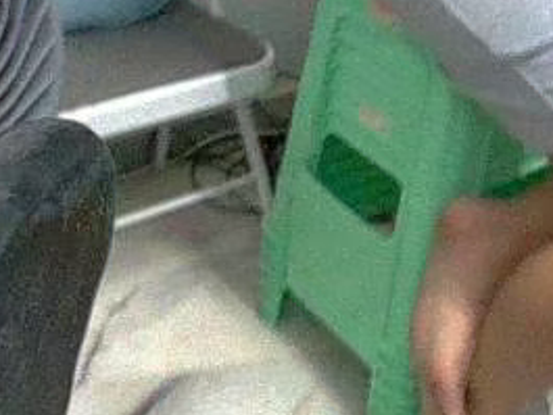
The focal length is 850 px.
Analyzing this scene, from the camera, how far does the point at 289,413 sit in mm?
1117

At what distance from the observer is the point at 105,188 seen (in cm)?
9.9

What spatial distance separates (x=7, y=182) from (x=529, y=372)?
76.9 cm

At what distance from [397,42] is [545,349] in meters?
0.356

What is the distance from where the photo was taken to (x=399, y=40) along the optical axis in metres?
0.900

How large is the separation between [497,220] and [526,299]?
0.331ft

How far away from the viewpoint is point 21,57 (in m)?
0.502

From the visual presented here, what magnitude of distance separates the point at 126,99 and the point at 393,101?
12.24 inches

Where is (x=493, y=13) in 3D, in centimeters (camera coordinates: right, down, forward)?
(18.3, -16.3, 69.7)

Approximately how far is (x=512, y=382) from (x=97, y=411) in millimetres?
535

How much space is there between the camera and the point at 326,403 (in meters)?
1.133

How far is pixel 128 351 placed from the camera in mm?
1183

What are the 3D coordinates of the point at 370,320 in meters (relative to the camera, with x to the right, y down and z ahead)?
(0.117, 0.138, 1.064)

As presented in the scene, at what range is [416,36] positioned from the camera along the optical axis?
803mm

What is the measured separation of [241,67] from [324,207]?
0.675 feet

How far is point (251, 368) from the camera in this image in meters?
1.175

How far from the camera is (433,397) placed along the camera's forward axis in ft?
2.985

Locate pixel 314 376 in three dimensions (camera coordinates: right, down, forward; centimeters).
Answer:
(5.2, 22.5, 116.8)
